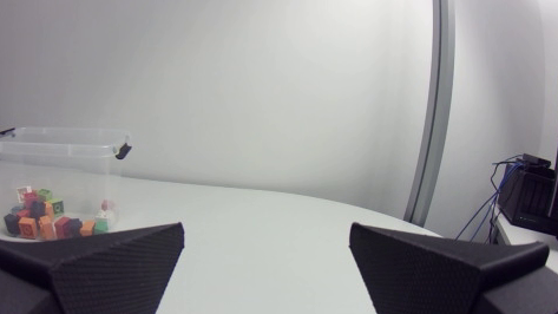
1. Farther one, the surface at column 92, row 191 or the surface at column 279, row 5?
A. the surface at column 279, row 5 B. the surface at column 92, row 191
A.
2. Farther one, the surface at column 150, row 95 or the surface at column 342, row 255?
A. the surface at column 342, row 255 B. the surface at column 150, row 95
B.
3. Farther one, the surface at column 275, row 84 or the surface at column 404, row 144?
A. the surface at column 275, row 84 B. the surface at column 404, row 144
B.
